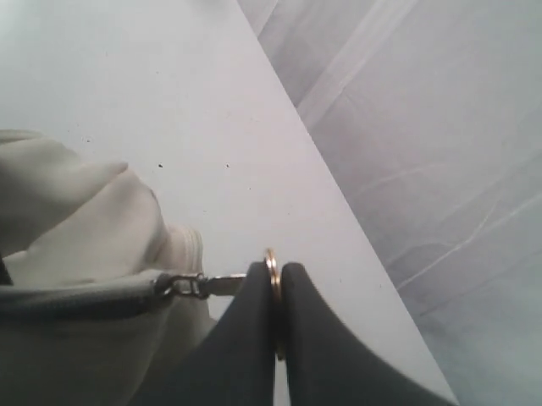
<question>Could you estimate how far the spot at pixel (341, 386) is from the camera (cm)? Tell me briefly.</question>
<answer>6 centimetres, roughly.</answer>
<question>Checking: how far is the spot at pixel (523, 375) from my camera right now (cm)? Answer in a sentence.</question>
<answer>I'd say 51 centimetres.</answer>
<question>So how far away from us is the spot at pixel (500, 385) in this picture (cm)? Answer in a sentence.</question>
<answer>It's 53 centimetres away.</answer>
<question>Please compare the spot at pixel (35, 74) and the spot at pixel (367, 254) and say which is nearer to the camera. Answer in a sentence.</question>
<answer>The spot at pixel (35, 74) is the nearer one.</answer>
<question>How far away from the viewer does the spot at pixel (141, 34) sit (cm)? Tell me briefly.</question>
<answer>58 centimetres from the camera.</answer>
<question>Judging from the image, how far is the spot at pixel (367, 254) from the spot at pixel (141, 34) (cm)? Tell me briefly.</question>
<answer>Around 43 centimetres.</answer>
